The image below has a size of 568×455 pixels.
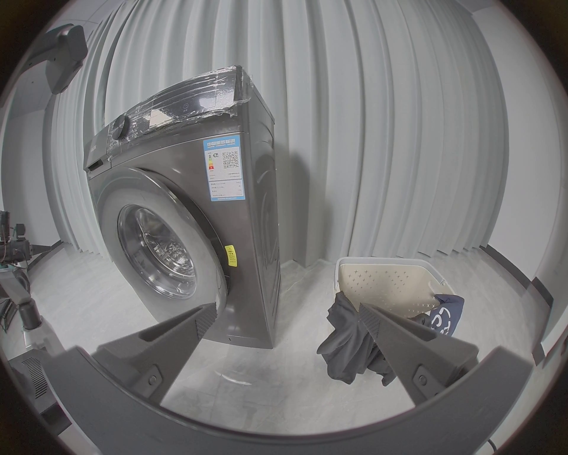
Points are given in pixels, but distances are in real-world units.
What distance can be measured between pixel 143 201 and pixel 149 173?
0.062 metres

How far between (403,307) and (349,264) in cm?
35.4

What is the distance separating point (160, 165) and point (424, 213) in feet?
4.199

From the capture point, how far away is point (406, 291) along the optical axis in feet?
1.627

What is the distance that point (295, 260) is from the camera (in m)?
1.024

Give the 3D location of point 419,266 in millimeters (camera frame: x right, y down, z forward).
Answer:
(497, 145, 448)

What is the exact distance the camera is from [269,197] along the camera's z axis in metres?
0.442

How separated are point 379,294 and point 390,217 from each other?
0.544 meters

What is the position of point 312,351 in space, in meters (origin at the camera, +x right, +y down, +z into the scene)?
(0.111, 0.488, 0.505)

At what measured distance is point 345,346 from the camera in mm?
285

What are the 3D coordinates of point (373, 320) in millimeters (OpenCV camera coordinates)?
(58, 60, 82)

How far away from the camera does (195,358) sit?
0.451 metres

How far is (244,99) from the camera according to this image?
19.6 cm

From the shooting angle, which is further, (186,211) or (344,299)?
(344,299)

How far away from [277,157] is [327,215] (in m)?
0.440

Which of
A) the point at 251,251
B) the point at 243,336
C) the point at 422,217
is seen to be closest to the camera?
the point at 251,251

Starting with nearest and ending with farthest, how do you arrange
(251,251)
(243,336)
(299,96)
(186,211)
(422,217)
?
(186,211) → (251,251) → (243,336) → (299,96) → (422,217)

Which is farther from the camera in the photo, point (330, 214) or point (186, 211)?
point (330, 214)

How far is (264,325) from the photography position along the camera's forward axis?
1.398 feet

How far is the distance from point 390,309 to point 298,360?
44.8 centimetres

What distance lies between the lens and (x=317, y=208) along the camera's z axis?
84.0 cm

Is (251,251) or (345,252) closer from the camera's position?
(251,251)

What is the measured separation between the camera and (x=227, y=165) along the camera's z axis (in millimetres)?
238
